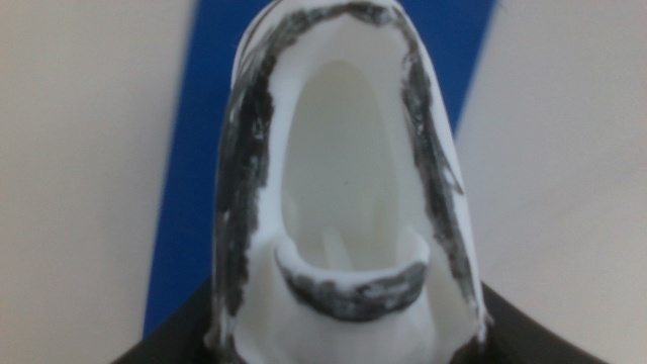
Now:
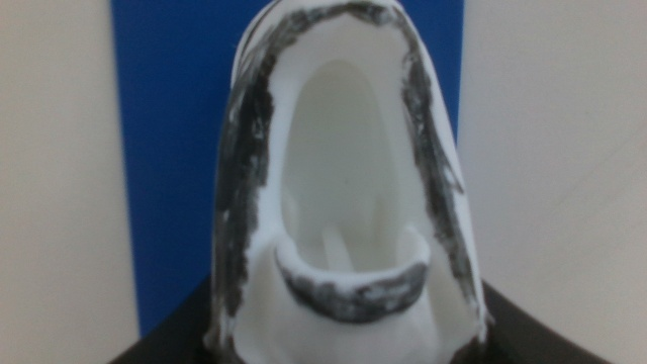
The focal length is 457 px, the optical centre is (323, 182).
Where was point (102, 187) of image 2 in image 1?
[145, 118]
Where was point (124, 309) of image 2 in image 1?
[138, 228]
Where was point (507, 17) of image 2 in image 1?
[522, 63]
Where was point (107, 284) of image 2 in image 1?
[128, 203]
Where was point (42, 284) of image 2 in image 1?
[68, 189]
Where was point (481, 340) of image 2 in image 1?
on the gripper
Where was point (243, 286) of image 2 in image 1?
on the gripper
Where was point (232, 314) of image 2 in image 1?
on the gripper
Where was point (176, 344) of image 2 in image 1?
on the gripper
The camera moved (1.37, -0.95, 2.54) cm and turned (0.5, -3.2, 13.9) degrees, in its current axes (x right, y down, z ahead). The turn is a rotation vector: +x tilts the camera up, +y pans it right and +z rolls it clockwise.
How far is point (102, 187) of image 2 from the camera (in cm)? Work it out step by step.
Same point in image 1: (145, 118)
Lens distortion: small
With the camera's turn undone = (145, 118) rotated by (-0.5, 3.2, -13.9) degrees = (164, 164)
Shift in x = 164 − 102 = 62 px
Pixels from centre = 164 − 323 = -159 px
Depth = (focal length × move right − pixels from centre × move ahead) / shift = (457 × 1.37 − (-159) × 2.54) / 62 = (626.09 − (-403.86)) / 62 = 1029.95 / 62 = 16.6 cm
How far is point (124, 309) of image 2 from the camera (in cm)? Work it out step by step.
Same point in image 1: (138, 228)
Lens distortion: small
With the camera's turn undone = (138, 228) rotated by (-0.5, 3.2, -13.9) degrees = (183, 270)
Shift in x = 183 − 124 = 59 px
Pixels from centre = 183 − 323 = -140 px
Depth = (focal length × move right − pixels from centre × move ahead) / shift = (457 × 1.37 − (-140) × 2.54) / 59 = (626.09 − (-355.6)) / 59 = 981.69 / 59 = 16.6 cm
